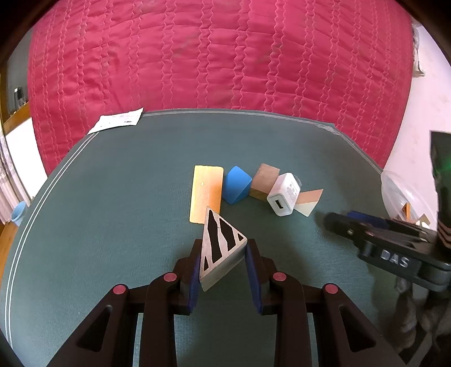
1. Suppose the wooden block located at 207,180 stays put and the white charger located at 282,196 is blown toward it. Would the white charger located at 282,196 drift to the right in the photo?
No
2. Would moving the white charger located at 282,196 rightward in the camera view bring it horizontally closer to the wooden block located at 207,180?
No
